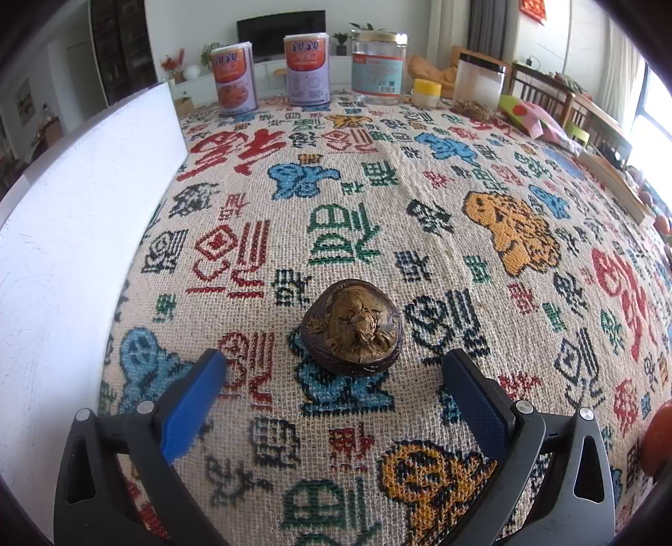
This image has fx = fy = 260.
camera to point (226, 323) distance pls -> 0.124 m.
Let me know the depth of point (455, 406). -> 0.097 m.
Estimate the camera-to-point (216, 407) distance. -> 0.099 m.
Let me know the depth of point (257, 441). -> 0.091 m.
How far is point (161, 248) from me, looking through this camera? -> 0.159 m.
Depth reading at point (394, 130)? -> 0.269 m.
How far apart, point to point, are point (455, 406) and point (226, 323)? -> 0.119 m.
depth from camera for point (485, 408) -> 0.069 m.
